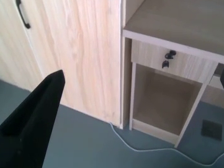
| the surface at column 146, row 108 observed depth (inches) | 38.3 |
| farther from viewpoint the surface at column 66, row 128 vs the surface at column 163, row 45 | surface at column 66, row 128 |
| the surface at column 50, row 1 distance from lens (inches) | 24.6 |
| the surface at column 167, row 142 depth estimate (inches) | 38.0 |
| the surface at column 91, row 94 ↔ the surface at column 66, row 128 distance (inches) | 10.6 |
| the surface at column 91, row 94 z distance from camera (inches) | 34.4 |
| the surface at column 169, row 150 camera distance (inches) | 37.2 |
